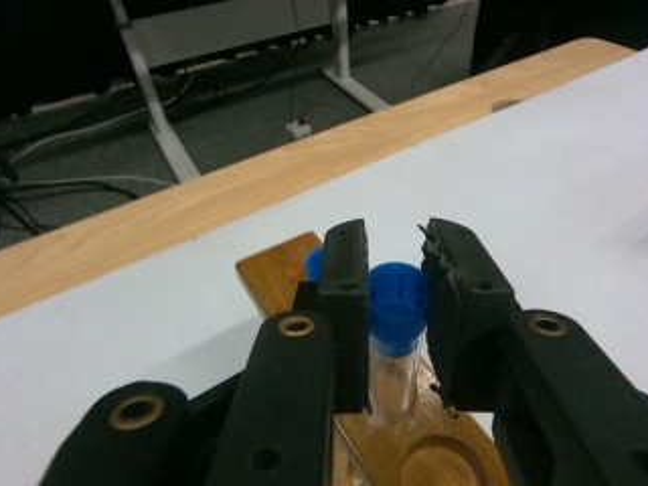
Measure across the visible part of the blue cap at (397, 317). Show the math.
Physical size ≈ 1.9 cm
Endpoints: (397, 264), (397, 355)
Size in the image = 355 - 264 = 91 px
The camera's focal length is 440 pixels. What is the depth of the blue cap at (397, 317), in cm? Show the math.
Distance = focal length · physical size / size in the image = 440 · 1.9 / 91 = 9.2 cm
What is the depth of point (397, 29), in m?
2.297
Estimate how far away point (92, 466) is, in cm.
5.0
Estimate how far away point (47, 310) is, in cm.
26.7
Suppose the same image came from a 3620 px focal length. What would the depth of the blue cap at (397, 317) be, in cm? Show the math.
Distance = focal length · physical size / size in the image = 3620 · 1.9 / 91 = 75.6 cm
